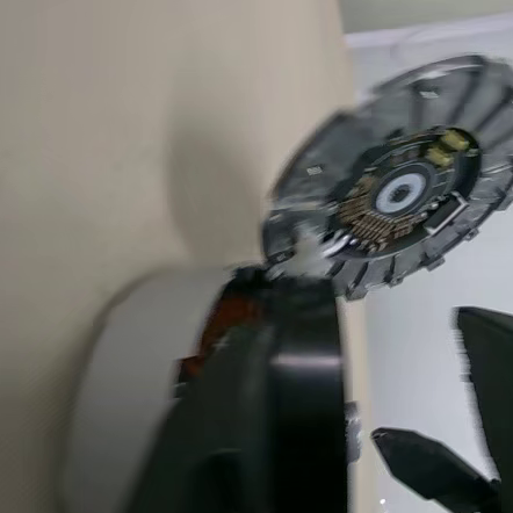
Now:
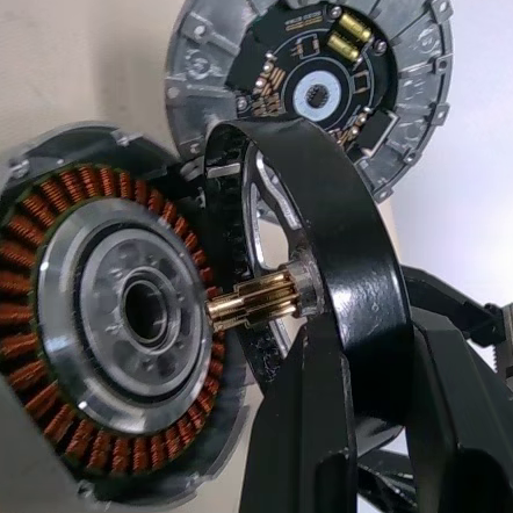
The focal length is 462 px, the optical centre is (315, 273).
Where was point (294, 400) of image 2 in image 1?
on the gripper
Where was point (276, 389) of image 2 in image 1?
on the gripper
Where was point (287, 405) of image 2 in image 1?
on the gripper
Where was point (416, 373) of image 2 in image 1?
on the gripper
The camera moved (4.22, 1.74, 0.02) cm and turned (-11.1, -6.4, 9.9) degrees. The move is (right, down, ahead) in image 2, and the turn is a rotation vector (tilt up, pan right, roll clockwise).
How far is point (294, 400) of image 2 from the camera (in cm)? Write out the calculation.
Match in image 1: it moves with the camera, so can't triangulate
Depth by eye ≈ 6.9 cm
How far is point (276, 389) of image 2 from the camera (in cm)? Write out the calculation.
Match in image 1: it moves with the camera, so can't triangulate
Depth by eye ≈ 7.3 cm
